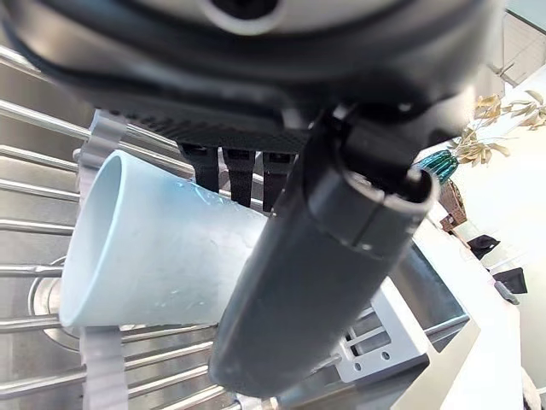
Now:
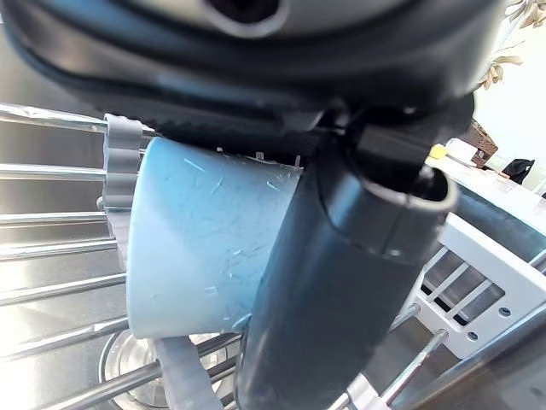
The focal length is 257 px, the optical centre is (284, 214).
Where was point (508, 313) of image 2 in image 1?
[388, 357]
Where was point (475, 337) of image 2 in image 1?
[359, 368]
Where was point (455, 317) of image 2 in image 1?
[351, 347]
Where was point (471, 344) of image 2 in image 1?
[354, 372]
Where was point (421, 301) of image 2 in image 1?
hidden
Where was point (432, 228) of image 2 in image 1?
on the gripper
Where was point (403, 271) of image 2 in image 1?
on the gripper
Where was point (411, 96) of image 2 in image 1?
on the gripper
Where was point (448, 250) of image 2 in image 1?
hidden
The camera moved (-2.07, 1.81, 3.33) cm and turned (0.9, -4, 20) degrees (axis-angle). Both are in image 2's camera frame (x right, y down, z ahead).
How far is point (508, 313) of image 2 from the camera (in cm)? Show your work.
In image 1: (388, 357)
Lens distortion: small
With the camera's turn undone = (388, 357) rotated by (-0.9, 4, -20) degrees = (456, 318)
Shift in x = 456 − 508 = -52 px
Pixels from centre = 456 − 284 = 172 px
Depth = (focal length × move right − pixels from centre × move ahead) ÷ shift = (257 × (-2.07) − 172 × 3.33) ÷ (-52) = (-531.99 − 572.76) ÷ (-52) = -1104.75 ÷ (-52) = 21.2 cm
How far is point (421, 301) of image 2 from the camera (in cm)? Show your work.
In image 1: hidden, so can't triangulate
Depth by eye ≈ 24.5 cm
